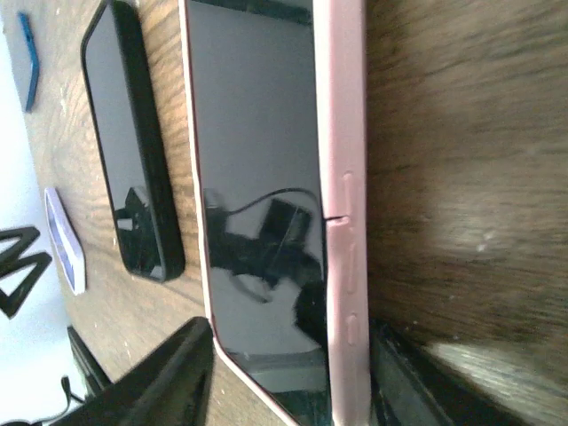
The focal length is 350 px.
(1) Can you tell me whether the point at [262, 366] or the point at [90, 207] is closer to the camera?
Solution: The point at [262, 366]
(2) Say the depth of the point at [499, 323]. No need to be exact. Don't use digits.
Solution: Seventy-one millimetres
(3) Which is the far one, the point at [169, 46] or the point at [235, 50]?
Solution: The point at [169, 46]
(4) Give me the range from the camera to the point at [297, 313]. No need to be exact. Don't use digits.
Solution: Ninety-two millimetres
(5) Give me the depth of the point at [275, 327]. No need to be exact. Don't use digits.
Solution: One hundred three millimetres
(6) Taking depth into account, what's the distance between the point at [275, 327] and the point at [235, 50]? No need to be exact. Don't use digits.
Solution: Eighty-one millimetres
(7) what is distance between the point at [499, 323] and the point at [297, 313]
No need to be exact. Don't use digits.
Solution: Forty-six millimetres
